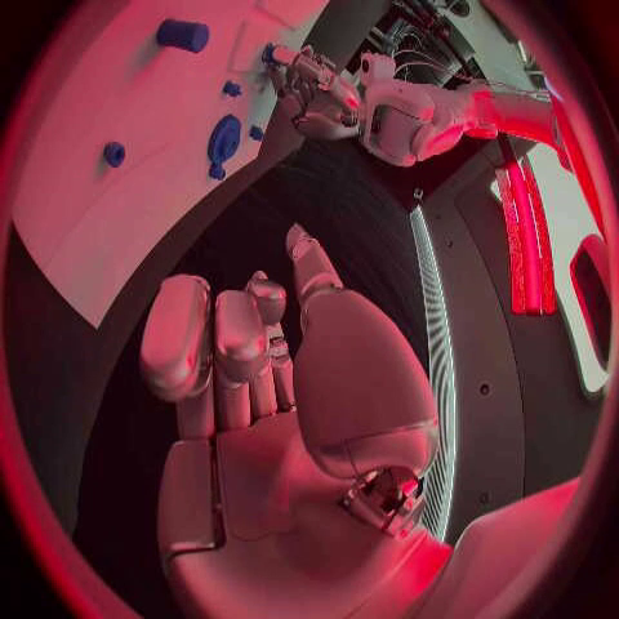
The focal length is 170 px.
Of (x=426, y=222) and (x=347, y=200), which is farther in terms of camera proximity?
(x=426, y=222)

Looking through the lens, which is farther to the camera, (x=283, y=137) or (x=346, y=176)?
(x=346, y=176)

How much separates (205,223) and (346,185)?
1536mm

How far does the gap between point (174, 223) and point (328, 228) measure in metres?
1.009

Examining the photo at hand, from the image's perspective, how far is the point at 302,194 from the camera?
1079 millimetres

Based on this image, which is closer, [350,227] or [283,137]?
[283,137]

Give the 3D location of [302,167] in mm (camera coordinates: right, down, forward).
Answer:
(-25, -901, 1206)

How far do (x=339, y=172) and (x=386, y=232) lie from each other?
2.208ft

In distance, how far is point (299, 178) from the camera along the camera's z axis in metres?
1.129

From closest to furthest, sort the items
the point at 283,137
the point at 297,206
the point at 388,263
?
the point at 283,137 < the point at 297,206 < the point at 388,263

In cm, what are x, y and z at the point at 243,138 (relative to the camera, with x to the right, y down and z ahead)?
(-10.7, -23.3, 23.1)

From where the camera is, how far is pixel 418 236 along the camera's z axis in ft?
6.549

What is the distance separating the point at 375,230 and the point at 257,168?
4.389 feet

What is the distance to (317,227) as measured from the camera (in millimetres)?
1037

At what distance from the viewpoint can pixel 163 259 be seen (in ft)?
0.708

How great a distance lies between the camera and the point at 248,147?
10.45 inches

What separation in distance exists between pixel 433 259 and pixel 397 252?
0.548 m

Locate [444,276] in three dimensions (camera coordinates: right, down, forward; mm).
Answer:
(1426, -261, 1432)

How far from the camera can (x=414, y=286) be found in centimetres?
150.3

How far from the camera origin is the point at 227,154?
0.190 meters

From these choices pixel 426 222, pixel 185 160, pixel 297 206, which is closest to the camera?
pixel 185 160

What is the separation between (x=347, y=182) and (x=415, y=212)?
1.575 m

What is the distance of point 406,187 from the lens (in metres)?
2.167
